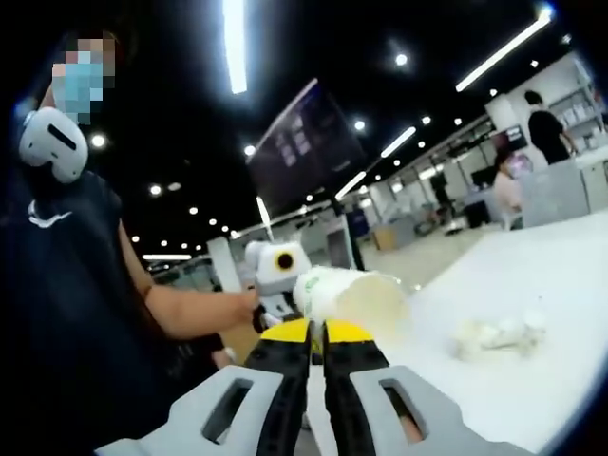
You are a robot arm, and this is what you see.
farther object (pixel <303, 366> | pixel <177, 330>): pixel <177, 330>
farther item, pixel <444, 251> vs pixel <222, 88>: pixel <444, 251>
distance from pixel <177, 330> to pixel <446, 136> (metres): 5.7
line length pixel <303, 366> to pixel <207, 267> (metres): 6.5
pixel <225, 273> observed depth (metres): 5.9
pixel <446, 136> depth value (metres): 3.9
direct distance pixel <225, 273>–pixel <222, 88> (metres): 5.5
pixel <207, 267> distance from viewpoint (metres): 5.6
